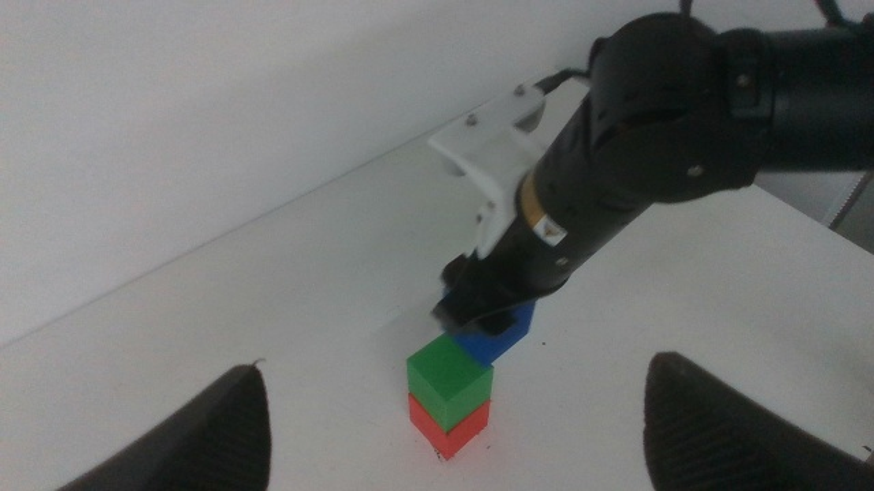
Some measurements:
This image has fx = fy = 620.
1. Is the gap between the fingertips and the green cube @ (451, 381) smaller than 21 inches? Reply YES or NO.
YES
